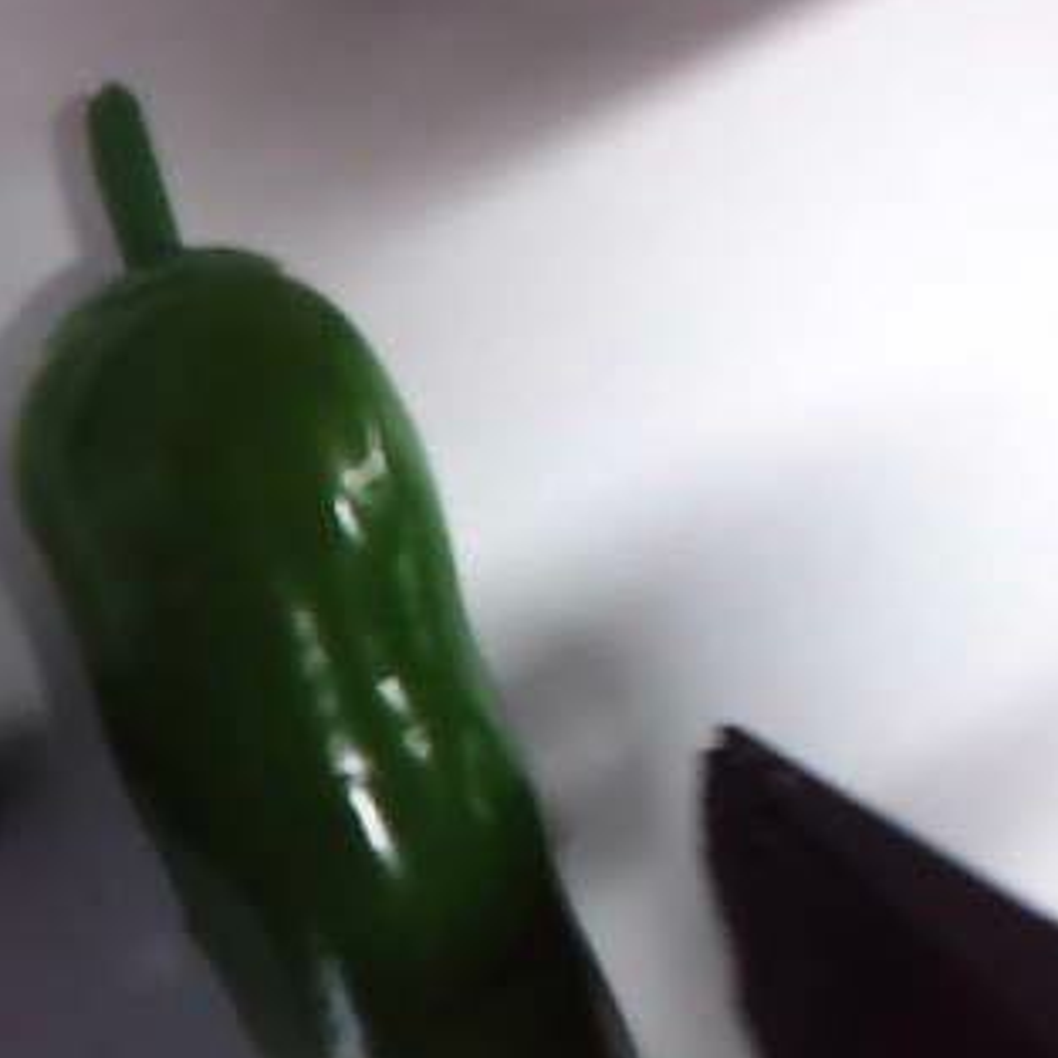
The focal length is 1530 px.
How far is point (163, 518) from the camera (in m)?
0.112
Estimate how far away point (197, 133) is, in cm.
14.0
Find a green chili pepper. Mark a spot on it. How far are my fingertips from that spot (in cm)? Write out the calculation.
Where the fingertips would meet: at (355, 844), depth ≈ 12.3 cm
Green chili pepper: at (224, 481), depth ≈ 11.1 cm
Ahead = object depth - fingertip depth = 11.1 - 12.3 = -1.2 cm
Right of the fingertips ≈ -1.0 cm
Down from the fingertips ≈ -2.9 cm
Straight-line distance = sqrt(ahead^2 + right^2 + down^2) = sqrt((-1.2)^2 + (-1.0)^2 + (-2.9)^2) = 3.3 cm
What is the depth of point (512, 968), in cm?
11.5
